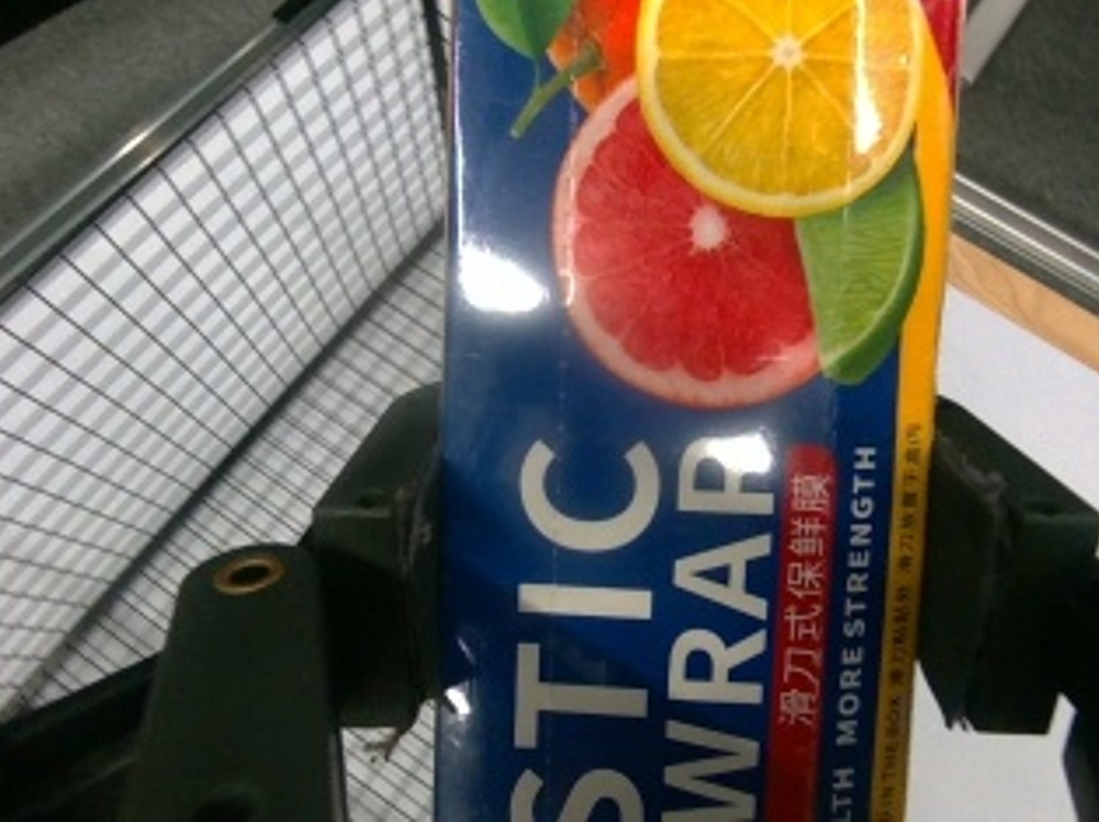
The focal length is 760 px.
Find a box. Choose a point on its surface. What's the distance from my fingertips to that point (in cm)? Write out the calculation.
Where the fingertips would meet: pixel (650, 445), depth ≈ 11.2 cm
Box: pixel (691, 417), depth ≈ 7.0 cm
Forward = object depth − fingertip depth = 7.0 − 11.2 = -4.2 cm
Right of the fingertips ≈ 0.0 cm
Down from the fingertips ≈ -0.5 cm
Distance = √(forward² + right² + down²) = √((-4.2)² + 0.0² + (-0.5)²) = 4.2 cm
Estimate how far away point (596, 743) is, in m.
0.069
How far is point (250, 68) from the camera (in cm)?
24.9
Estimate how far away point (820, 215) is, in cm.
6.9
